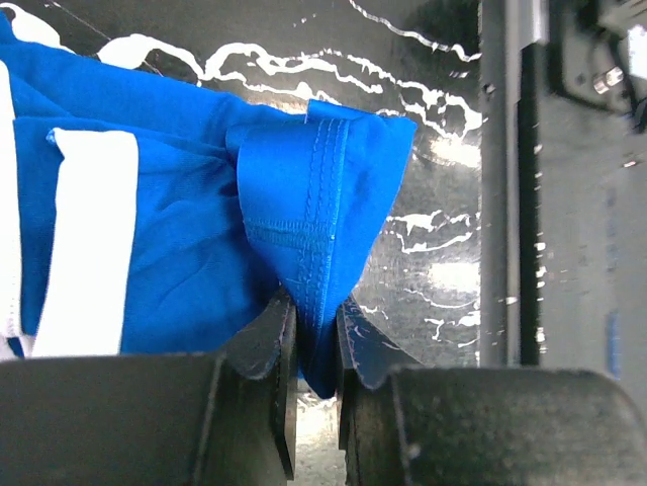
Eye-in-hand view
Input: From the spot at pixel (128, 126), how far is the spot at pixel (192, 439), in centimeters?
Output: 11.0 centimeters
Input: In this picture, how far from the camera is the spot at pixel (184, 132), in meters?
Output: 0.132 meters
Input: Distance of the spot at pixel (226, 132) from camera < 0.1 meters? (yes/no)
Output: no
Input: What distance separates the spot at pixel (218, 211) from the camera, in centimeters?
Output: 12.2 centimeters
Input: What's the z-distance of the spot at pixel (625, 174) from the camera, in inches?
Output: 9.9 inches
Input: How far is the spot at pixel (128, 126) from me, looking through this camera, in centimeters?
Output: 12.0 centimeters
